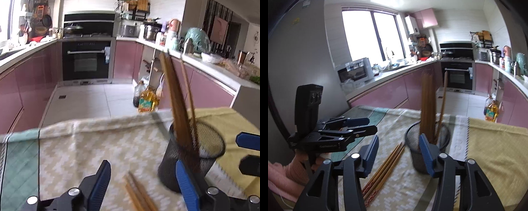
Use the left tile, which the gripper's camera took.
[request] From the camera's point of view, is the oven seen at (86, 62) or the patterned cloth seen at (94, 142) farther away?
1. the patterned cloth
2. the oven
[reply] 2
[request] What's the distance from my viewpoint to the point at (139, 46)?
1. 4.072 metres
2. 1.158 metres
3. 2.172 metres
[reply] 3
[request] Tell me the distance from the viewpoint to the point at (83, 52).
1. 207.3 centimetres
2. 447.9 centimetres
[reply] 1
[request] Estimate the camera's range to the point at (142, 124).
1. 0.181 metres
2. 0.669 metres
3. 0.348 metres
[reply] 3
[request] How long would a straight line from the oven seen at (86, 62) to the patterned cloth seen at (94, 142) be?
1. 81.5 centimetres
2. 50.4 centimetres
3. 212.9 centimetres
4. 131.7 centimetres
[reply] 3
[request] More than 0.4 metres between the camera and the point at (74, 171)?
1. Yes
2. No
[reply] 2
